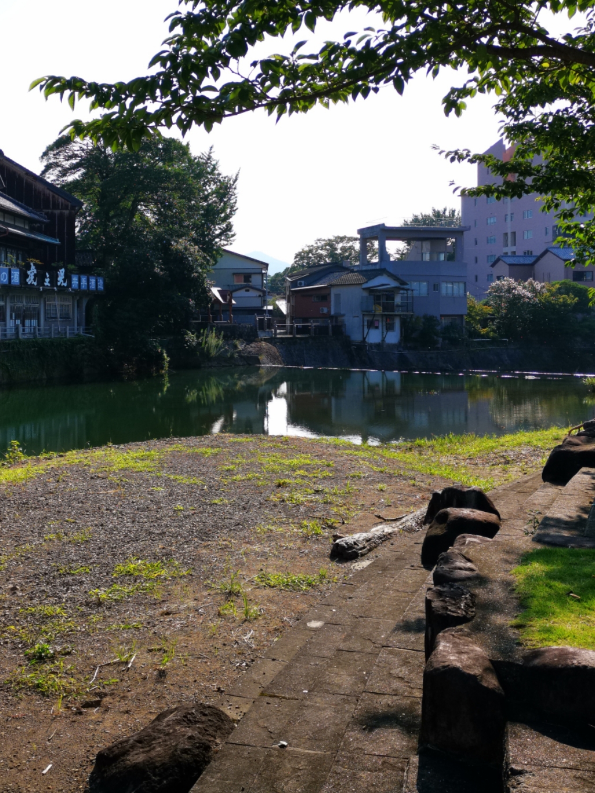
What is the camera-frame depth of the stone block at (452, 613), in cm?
414.1
